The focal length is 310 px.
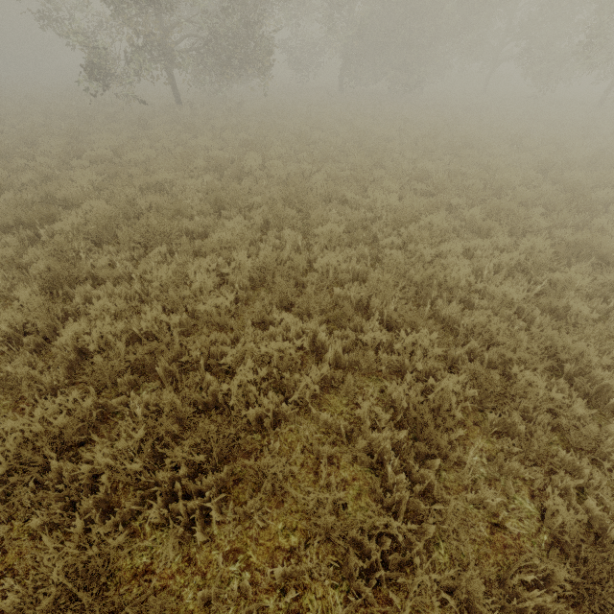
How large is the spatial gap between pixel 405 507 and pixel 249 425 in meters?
1.75

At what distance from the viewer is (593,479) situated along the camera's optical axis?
3090mm

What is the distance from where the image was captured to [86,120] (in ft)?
51.6

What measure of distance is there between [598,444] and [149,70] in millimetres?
19194

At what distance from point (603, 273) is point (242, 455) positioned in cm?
684

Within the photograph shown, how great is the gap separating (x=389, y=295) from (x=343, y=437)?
2444 millimetres

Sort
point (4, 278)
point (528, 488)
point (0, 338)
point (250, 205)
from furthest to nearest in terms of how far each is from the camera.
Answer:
1. point (250, 205)
2. point (4, 278)
3. point (0, 338)
4. point (528, 488)

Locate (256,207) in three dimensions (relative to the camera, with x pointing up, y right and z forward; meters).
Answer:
(2.62, -1.33, 8.09)

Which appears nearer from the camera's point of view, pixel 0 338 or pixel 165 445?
pixel 165 445

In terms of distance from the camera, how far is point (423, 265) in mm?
5910

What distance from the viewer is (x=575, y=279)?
16.5 ft

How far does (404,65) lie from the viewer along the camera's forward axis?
22125mm

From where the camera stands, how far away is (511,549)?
2730mm

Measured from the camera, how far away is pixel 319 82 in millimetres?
34781

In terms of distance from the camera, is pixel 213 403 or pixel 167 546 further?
pixel 213 403

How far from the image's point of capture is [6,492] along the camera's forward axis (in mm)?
3012

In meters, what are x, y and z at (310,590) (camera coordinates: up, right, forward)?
(-2.31, 0.03, 2.51)

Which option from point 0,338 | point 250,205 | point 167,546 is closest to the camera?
point 167,546

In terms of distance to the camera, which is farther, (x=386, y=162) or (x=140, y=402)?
(x=386, y=162)

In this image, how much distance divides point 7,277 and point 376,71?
27627 millimetres

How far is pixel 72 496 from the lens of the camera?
9.46 feet

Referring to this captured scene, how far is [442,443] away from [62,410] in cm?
389

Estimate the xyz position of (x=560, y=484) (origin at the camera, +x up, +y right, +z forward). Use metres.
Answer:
(-1.71, 2.45, 2.96)
